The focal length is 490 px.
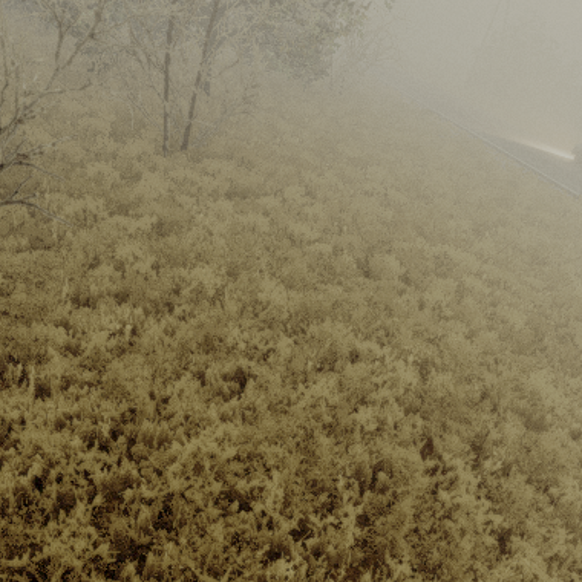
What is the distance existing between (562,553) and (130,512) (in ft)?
13.4

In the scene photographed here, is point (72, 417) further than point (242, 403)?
No

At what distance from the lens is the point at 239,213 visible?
1017 centimetres

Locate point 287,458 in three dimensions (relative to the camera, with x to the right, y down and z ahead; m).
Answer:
(-0.02, 1.73, 5.01)

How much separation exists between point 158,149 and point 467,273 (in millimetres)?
7760

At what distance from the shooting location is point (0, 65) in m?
15.2

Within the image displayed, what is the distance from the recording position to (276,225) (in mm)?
10054

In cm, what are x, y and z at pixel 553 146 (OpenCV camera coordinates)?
(1630, -898, 2883)

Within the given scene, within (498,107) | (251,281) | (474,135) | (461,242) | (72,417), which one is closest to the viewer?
(72,417)

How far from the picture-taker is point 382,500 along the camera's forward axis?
15.6ft

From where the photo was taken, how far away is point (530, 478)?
18.2 feet

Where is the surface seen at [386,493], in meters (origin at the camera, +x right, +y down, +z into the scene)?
(0.96, 2.01, 4.66)

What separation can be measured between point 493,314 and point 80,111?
445 inches

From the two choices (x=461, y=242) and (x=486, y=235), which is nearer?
(x=461, y=242)

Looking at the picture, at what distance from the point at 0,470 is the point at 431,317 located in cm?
601

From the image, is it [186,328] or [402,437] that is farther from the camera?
[186,328]

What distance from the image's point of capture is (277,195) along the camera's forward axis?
11758 mm

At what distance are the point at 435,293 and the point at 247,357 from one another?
350cm

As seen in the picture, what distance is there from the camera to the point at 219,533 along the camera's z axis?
3.92 m

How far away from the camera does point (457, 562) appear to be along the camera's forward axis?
168 inches

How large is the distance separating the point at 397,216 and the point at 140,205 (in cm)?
560

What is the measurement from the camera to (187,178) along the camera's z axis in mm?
10897

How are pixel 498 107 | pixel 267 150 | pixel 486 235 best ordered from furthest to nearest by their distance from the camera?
1. pixel 498 107
2. pixel 267 150
3. pixel 486 235
